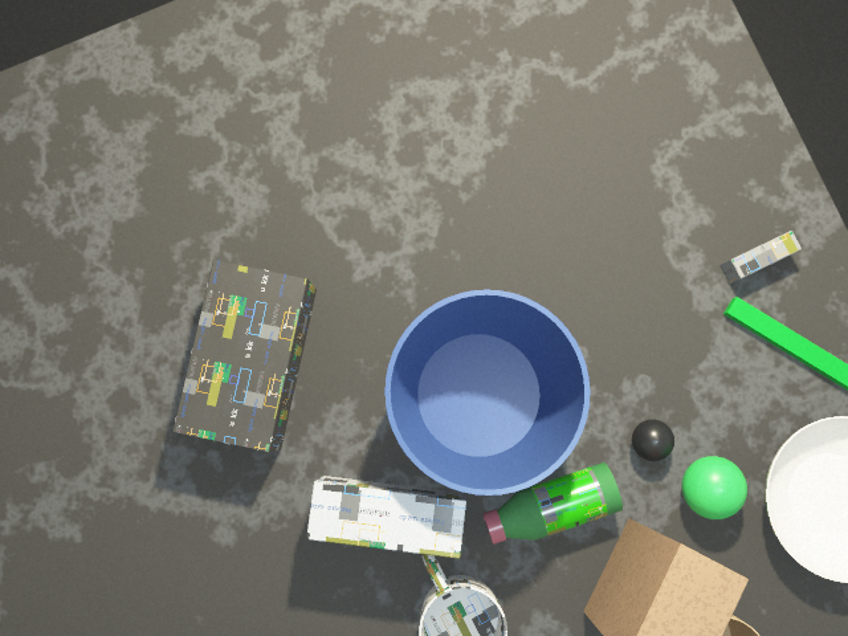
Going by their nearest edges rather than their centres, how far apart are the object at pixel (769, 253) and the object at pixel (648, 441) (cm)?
15.6
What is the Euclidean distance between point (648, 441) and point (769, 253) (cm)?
21.7
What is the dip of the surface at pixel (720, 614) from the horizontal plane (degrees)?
0
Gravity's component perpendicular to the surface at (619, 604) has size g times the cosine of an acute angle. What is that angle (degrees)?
90
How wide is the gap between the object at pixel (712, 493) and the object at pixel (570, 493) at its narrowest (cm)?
6.0
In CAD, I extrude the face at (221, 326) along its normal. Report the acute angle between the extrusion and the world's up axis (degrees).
0
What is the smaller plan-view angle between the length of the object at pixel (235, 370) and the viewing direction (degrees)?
12
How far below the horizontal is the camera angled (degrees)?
83
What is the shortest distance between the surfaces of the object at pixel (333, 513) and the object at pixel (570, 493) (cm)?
2.0
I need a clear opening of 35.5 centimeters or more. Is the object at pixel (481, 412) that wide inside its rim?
No.
